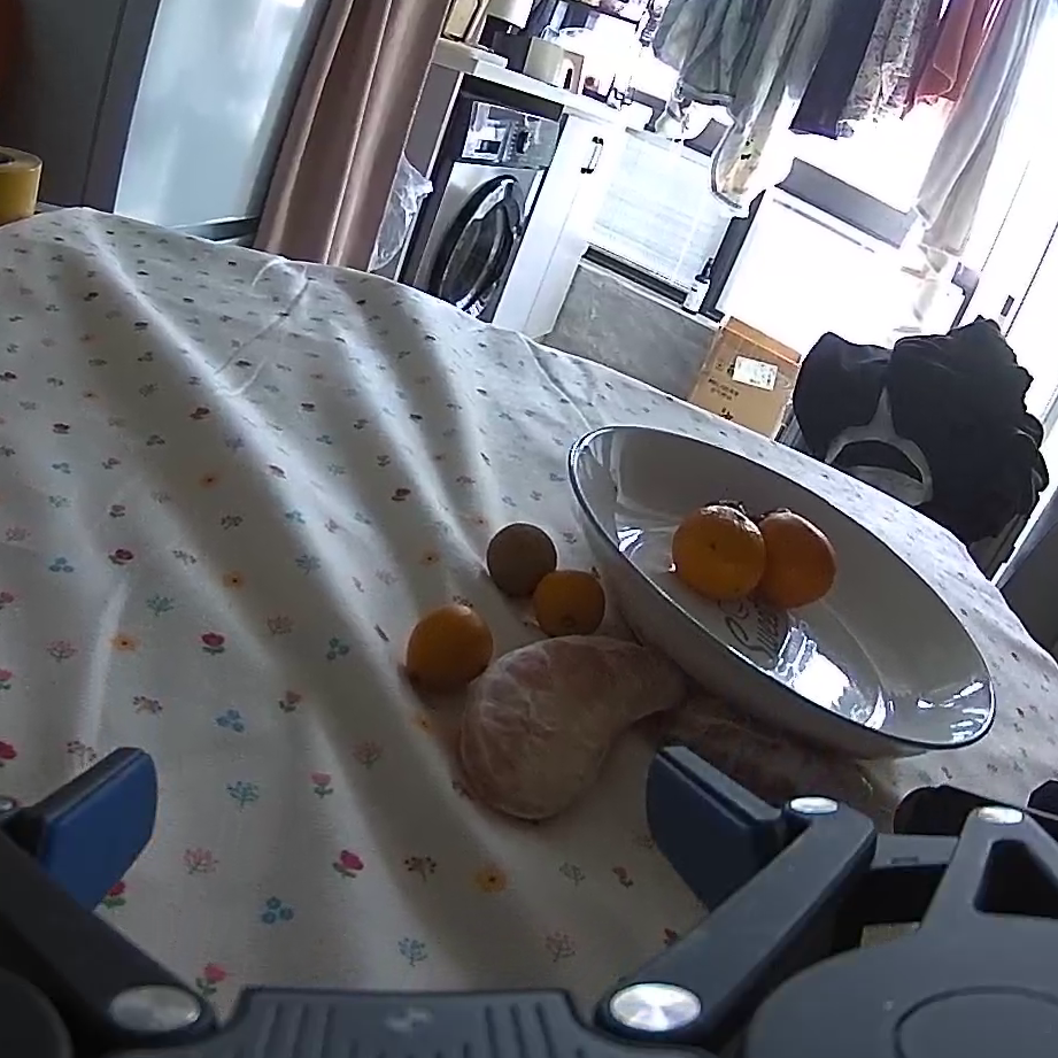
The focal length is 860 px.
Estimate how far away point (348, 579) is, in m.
0.278
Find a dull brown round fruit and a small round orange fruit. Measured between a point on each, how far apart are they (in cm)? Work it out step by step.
Dull brown round fruit: pixel (520, 553), depth ≈ 30.3 cm
Small round orange fruit: pixel (718, 553), depth ≈ 32.8 cm
Difference across the image ≈ 8.5 cm
Depth difference = 32.8 - 30.3 = 2.5 cm
Total distance = √(difference across the image² + depth difference²) = √(8.5² + 2.5²) = 8.9 cm
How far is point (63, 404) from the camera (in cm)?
32.2
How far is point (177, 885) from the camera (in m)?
0.176
